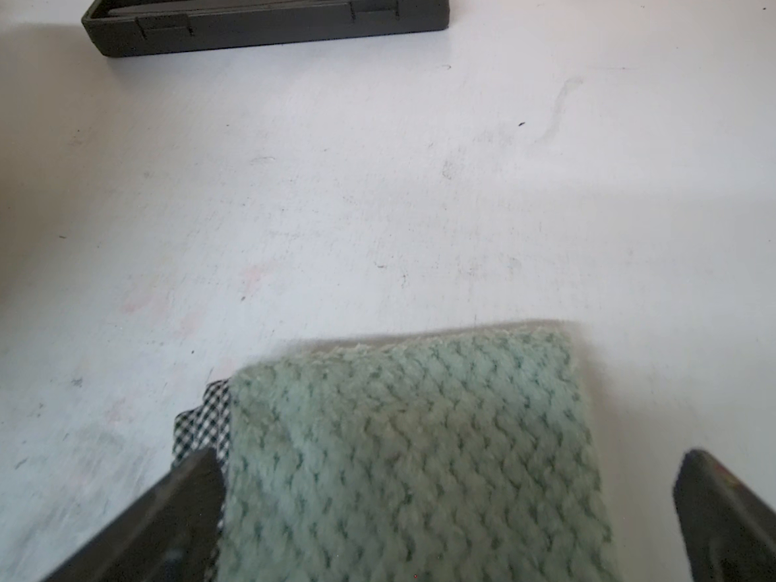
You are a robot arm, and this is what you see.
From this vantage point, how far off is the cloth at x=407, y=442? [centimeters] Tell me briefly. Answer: Roughly 14.2 centimetres from the viewpoint.
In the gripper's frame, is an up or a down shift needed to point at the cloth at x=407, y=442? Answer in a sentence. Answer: It's down.
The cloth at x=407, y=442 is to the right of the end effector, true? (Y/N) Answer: N
